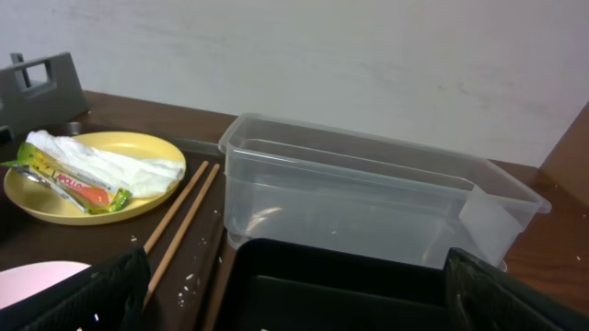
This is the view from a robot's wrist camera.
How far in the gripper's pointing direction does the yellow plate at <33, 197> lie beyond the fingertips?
20.3 cm
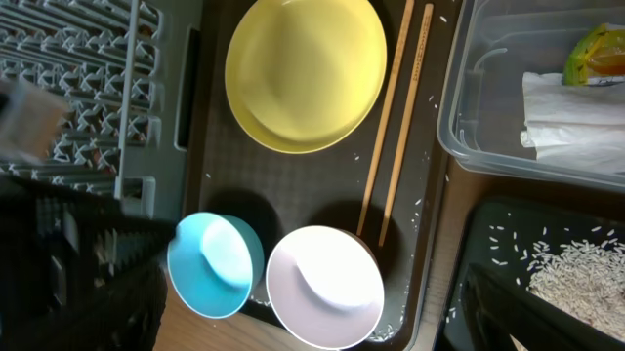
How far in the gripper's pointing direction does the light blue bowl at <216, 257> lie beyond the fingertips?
24.9 cm
